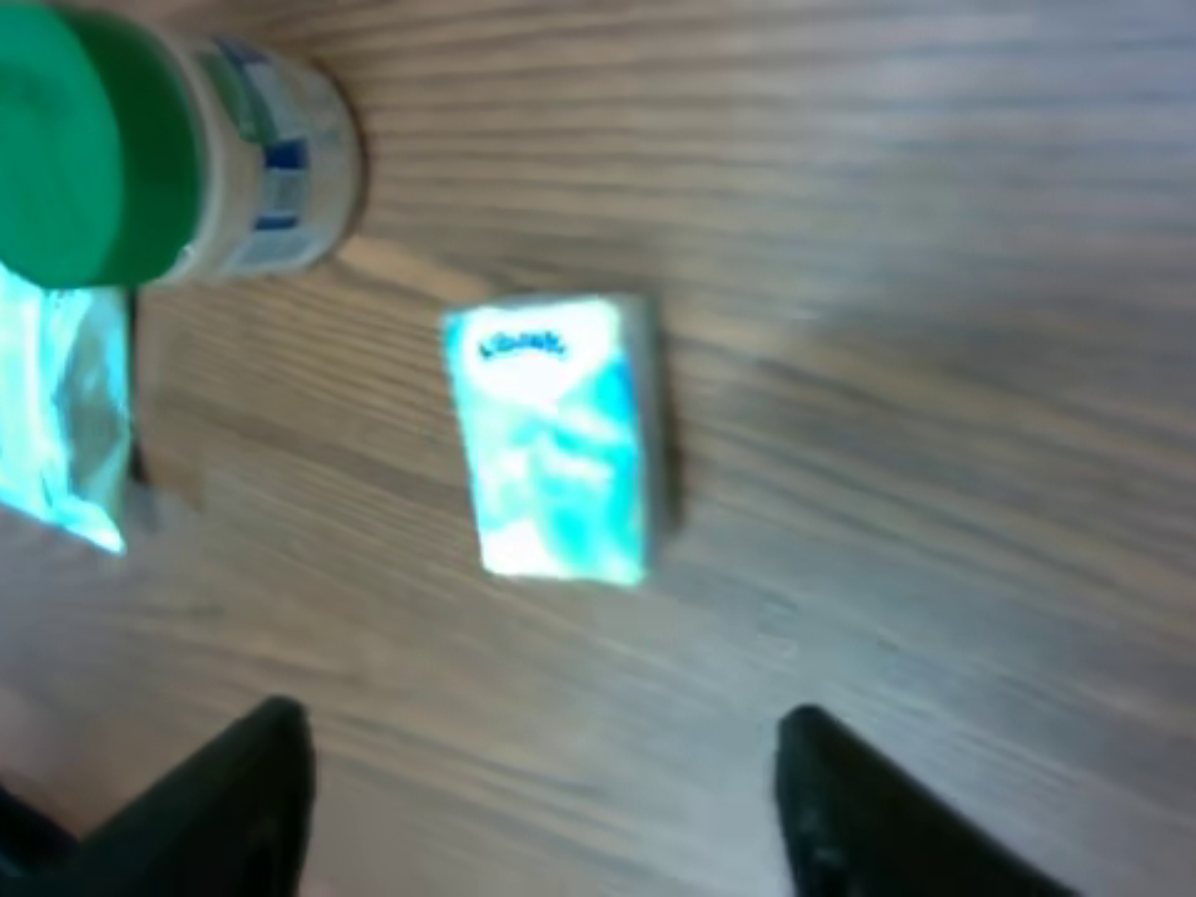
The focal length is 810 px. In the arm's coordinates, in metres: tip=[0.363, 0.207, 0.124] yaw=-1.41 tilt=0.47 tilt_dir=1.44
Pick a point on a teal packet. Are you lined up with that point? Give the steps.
Teal packet: pixel (549, 352)
Where the gripper would land: (780, 443)
Error right in the image ≈ -0.054 m
Error up in the image ≈ 0.024 m
Image right, in the arm's axes = (cos(yaw), sin(yaw)) = (cos(-1.41), sin(-1.41)) = (0.160, -0.987)
Image up, in the arm's axes = (-sin(yaw), cos(yaw)) = (0.987, 0.160)
Move = error right · image right + error up · image up = -0.054 · (0.160, -0.987) + 0.024 · (0.987, 0.160) = (0.015, 0.057) m
Target = tip + move = (0.363, 0.207) + (0.015, 0.057) = (0.378, 0.264) m
Length of the move = √(0.015² + 0.057²) = 0.059 m
Lined up (within 0.02 m)? 0.059 ≥ 0.02, so no
